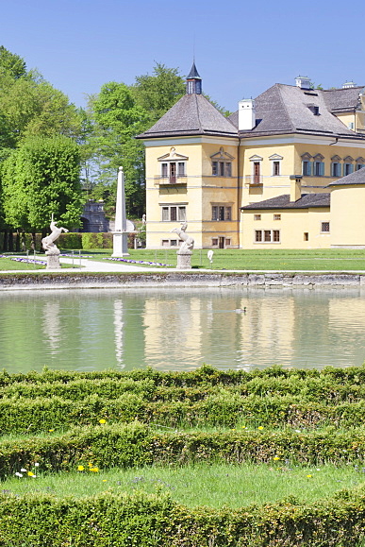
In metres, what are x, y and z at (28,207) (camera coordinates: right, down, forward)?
(-9.34, -3.99, 61.30)

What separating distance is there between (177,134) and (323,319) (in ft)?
137

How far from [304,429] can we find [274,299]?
2278 centimetres

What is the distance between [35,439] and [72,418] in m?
1.51

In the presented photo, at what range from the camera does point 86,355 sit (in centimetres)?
1936

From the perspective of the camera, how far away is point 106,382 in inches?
480

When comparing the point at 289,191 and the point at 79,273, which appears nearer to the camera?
the point at 79,273

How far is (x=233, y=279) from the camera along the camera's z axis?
3989 cm

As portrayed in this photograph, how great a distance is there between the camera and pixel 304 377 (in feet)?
43.7

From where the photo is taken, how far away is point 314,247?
6229 cm

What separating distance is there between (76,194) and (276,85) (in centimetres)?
1755

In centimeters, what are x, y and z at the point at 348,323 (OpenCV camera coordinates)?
(425, 128, 2549)

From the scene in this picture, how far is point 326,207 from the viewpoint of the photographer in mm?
61682

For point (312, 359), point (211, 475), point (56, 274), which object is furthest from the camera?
point (56, 274)

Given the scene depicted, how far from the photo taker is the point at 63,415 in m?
11.1

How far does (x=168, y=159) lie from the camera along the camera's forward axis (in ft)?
221

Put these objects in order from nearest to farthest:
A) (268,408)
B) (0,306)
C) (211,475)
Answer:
(211,475)
(268,408)
(0,306)

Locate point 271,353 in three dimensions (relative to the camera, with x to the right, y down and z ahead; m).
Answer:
(1.74, 1.57, 19.56)

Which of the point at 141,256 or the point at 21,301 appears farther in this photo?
the point at 141,256

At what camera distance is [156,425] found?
11.2 meters

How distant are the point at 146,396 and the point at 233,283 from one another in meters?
27.6

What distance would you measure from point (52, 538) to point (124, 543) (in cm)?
56

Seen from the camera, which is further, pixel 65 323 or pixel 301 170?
pixel 301 170
